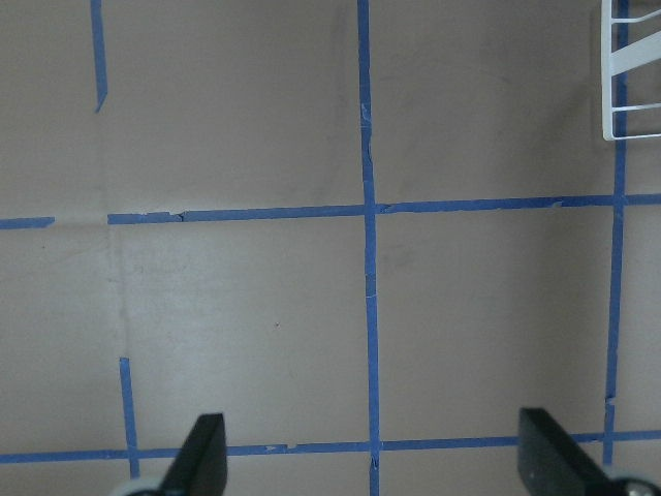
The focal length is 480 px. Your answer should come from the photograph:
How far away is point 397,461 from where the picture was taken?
492mm

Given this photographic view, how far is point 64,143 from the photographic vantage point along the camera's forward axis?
0.45 meters

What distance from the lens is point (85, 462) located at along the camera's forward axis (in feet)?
1.62

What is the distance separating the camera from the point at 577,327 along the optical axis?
1.555 ft

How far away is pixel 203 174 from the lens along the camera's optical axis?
45.7 cm

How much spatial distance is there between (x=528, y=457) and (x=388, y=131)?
35.7cm

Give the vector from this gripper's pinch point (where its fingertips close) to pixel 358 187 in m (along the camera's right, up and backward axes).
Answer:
(0.013, 0.115, -0.298)

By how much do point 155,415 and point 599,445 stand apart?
0.45 metres

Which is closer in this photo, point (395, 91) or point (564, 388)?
point (395, 91)

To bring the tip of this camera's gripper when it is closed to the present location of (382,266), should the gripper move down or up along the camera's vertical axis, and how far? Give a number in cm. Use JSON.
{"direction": "up", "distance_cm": 4.0}

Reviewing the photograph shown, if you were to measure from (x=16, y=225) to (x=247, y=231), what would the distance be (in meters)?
0.22

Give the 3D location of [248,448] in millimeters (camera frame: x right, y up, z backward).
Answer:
(-86, -205, -491)

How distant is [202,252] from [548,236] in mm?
335

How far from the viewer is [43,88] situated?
0.45 metres

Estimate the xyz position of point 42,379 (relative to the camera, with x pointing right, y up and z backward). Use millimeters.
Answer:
(-292, -133, -482)

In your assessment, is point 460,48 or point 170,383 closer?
point 460,48

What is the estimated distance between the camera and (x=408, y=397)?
1.586 feet

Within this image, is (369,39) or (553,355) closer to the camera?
(369,39)

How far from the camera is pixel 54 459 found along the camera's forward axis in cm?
49.2

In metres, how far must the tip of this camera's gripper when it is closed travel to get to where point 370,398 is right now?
0.34

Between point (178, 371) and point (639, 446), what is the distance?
47.7 cm

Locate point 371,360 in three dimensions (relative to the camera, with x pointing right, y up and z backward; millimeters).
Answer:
(38, -112, -479)

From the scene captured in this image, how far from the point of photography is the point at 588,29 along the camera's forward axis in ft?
1.44

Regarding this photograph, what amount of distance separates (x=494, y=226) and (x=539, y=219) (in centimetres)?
4.4

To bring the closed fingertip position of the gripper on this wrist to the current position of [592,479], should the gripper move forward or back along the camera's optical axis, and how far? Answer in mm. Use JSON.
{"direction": "back", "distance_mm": 51}
